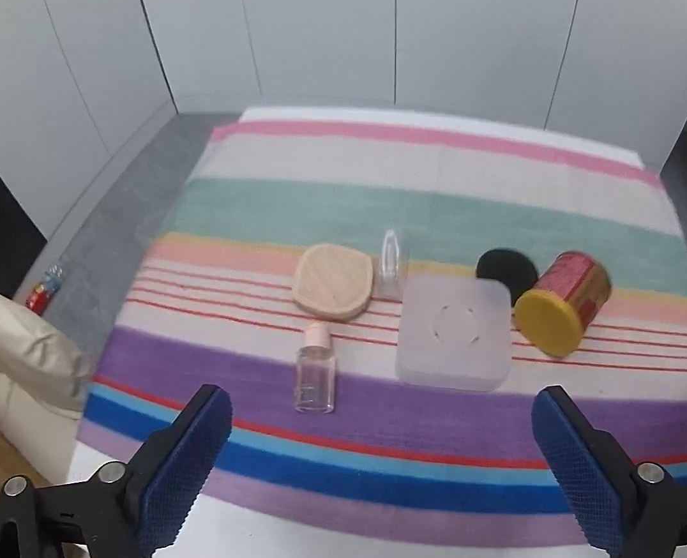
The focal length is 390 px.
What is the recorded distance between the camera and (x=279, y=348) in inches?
11.54

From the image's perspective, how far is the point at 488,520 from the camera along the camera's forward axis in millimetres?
207

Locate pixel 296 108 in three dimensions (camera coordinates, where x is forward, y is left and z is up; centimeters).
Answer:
(48.4, 6.6, 22.5)

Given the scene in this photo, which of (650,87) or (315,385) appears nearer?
(315,385)

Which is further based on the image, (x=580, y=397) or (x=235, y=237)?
(x=235, y=237)

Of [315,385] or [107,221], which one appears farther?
[107,221]

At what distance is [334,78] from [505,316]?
42.74 inches

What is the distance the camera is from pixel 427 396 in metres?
0.261

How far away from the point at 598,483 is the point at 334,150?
0.412m

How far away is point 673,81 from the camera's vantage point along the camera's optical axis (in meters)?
0.685

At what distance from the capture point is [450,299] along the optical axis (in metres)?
0.274

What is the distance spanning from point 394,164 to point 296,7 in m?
0.877

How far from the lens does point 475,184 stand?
14.83 inches

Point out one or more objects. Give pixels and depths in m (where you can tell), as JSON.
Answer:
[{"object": "small clear bottle", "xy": [315, 371]}, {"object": "frosted square box", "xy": [453, 332], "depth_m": 0.260}, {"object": "black round disc", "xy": [504, 269], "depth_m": 0.301}, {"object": "striped cloth", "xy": [447, 170], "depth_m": 0.392}]

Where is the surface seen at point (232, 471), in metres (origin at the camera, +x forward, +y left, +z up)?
(0.242, 0.080, -0.133)

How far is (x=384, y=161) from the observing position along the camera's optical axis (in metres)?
0.407

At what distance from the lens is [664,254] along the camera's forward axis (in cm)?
30.7

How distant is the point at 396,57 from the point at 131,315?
3.312 feet
